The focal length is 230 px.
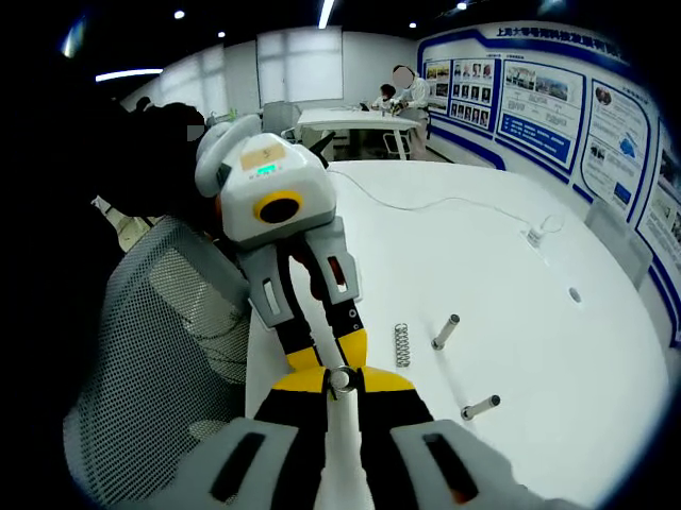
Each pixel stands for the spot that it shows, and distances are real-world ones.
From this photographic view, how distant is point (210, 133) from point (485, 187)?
0.770 metres

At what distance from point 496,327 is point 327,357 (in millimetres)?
231

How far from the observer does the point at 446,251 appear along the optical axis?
369mm

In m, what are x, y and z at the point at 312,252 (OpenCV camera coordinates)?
(-0.023, -0.008, 0.161)

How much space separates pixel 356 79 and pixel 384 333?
15.752ft

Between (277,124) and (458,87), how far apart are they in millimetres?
2745

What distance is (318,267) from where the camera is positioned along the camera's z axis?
0.525 feet

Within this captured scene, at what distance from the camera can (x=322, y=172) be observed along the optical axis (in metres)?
0.117

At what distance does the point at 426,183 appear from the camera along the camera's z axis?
0.594 metres

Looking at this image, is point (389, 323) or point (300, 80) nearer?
point (389, 323)

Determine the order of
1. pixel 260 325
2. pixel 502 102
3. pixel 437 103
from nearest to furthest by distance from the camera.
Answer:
pixel 260 325, pixel 502 102, pixel 437 103

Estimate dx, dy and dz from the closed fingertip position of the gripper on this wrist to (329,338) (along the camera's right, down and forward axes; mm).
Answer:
(-22, 27, 129)

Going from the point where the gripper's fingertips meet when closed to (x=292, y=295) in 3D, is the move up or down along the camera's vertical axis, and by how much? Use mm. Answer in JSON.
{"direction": "up", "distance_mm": 37}

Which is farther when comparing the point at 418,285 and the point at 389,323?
the point at 418,285

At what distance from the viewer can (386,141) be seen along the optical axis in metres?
2.096

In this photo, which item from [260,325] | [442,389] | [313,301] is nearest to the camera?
[442,389]

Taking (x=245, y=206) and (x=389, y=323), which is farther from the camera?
(x=389, y=323)

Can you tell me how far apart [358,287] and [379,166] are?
0.640m

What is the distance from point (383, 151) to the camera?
8.267 feet

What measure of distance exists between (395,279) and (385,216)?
0.177m

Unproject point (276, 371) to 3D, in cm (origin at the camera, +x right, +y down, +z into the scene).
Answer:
(-7.6, 12.0, 22.2)

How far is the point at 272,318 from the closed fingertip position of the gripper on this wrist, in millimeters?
62

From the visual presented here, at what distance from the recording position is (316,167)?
0.111 m

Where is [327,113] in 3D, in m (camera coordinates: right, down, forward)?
(-0.219, -1.923, 2.404)

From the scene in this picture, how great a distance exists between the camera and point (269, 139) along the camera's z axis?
0.367ft

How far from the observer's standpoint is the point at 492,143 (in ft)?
6.907

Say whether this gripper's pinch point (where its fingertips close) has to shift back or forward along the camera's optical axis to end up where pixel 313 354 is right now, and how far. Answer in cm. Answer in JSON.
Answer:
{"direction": "forward", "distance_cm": 2.1}
